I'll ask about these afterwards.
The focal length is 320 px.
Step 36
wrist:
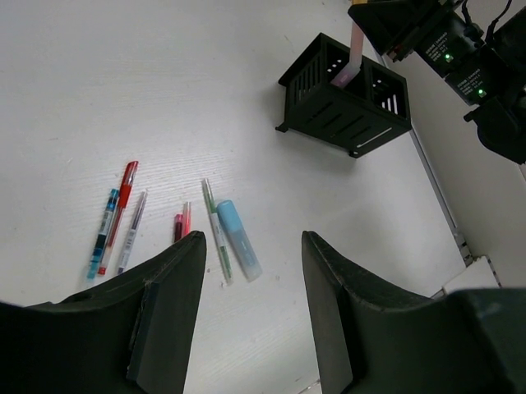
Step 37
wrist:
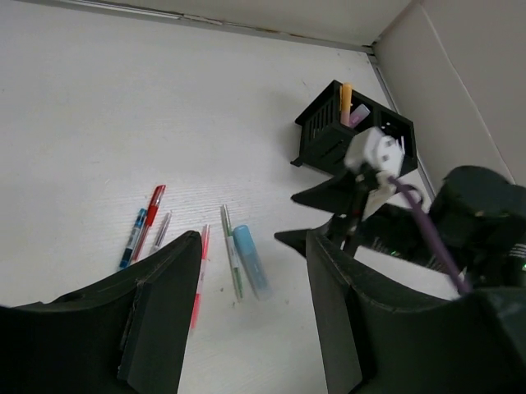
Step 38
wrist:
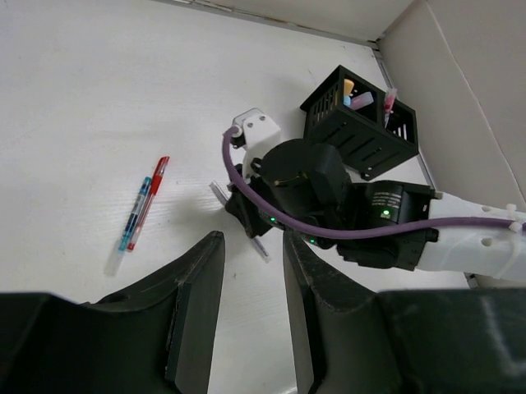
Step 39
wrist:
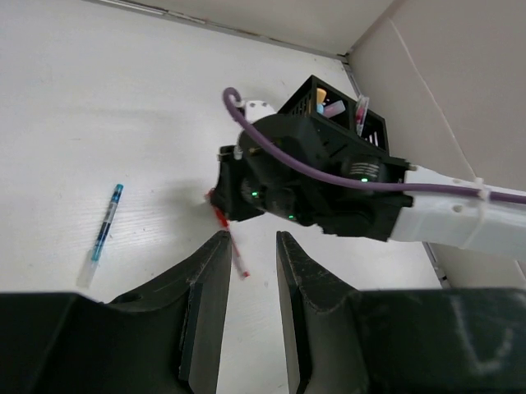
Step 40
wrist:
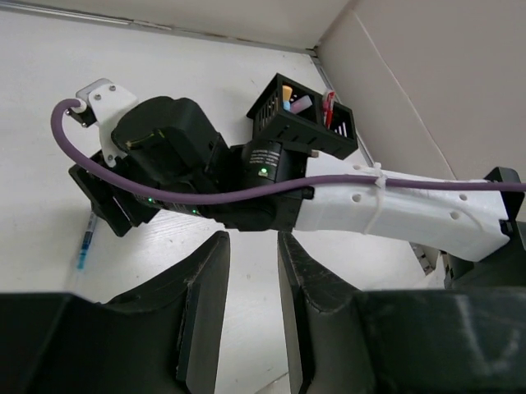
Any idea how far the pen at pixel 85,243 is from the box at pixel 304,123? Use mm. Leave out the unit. 394
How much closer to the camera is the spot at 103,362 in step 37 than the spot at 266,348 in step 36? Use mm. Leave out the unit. 380
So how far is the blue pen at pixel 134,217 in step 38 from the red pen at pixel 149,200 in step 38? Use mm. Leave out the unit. 34
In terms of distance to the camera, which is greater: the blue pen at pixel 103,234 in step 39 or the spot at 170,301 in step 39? blue pen at pixel 103,234 in step 39
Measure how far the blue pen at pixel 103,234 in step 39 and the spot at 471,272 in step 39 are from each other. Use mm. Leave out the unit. 793
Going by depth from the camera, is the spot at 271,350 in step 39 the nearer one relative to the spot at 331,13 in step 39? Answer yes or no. yes
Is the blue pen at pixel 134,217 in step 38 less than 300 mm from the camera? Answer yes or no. no
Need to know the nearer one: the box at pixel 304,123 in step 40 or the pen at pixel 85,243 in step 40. pen
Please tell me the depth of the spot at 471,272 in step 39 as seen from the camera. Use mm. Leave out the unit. 761
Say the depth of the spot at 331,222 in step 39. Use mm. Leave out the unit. 314
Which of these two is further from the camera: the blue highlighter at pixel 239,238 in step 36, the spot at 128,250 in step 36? blue highlighter at pixel 239,238 in step 36
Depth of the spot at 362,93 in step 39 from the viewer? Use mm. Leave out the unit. 950
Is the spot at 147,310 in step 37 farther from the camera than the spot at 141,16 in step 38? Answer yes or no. no
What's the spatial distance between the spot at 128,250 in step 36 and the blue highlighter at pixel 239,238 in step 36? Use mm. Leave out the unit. 146
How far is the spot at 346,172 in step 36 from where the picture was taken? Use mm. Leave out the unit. 610
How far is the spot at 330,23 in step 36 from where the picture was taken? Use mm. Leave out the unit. 715
